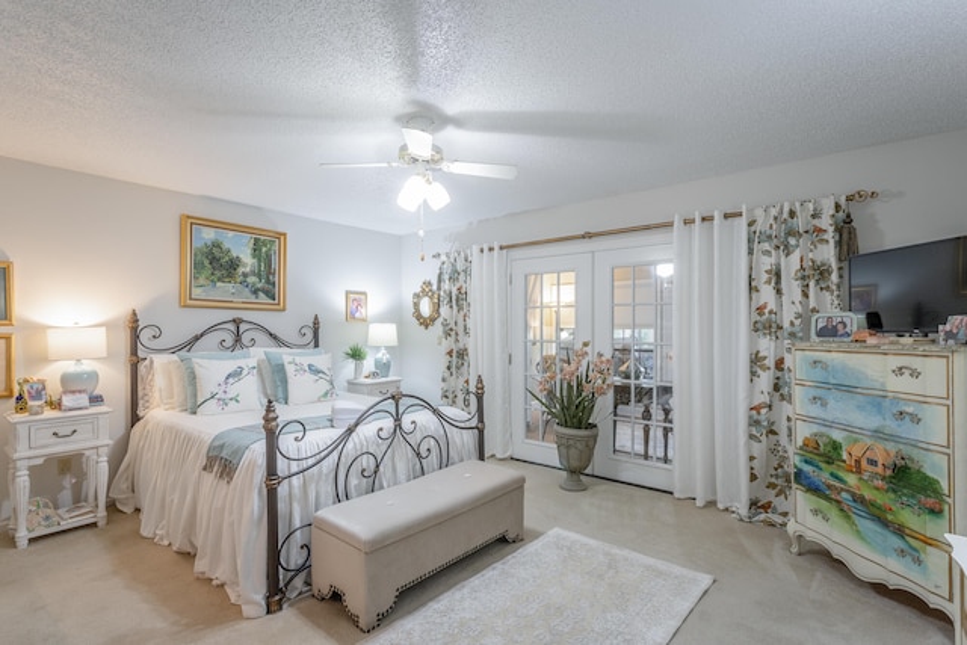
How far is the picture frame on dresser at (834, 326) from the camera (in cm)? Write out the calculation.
Edges: (810, 326), (857, 326)
Actual size ≈ 27.3 cm
Size in pixels = 857 − 810 = 47 px
Focal length ≈ 470 px
Distance = focal length × actual size ÷ size in pixels = 470 × 27.3 ÷ 47 = 273.0 cm
